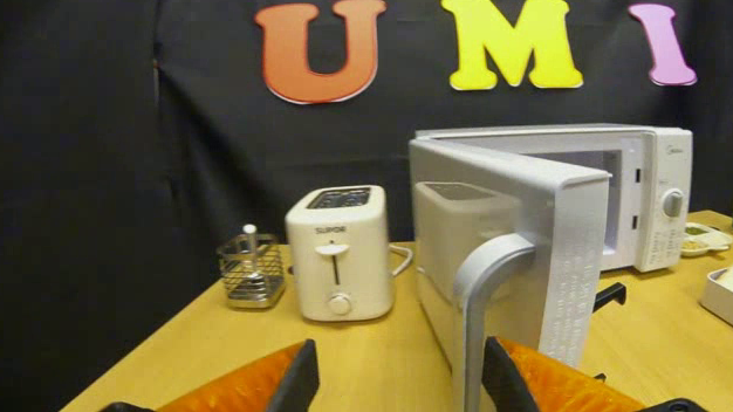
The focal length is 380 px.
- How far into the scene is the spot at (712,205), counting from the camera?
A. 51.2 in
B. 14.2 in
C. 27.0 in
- C
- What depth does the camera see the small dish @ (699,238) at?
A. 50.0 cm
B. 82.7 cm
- A
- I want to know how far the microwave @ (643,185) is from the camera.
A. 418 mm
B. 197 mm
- A
